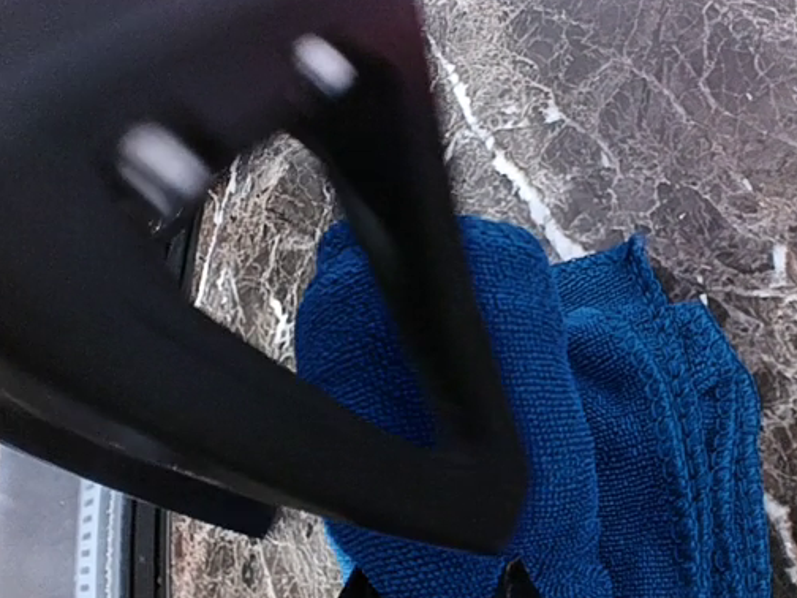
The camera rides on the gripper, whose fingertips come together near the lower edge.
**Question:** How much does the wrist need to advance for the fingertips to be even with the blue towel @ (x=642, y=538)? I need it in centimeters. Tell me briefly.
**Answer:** 0.9 cm in the pointing direction.

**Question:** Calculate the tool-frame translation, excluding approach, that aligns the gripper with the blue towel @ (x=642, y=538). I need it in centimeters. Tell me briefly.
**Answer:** 4.3 cm right and 0.1 cm up in the gripper frame.

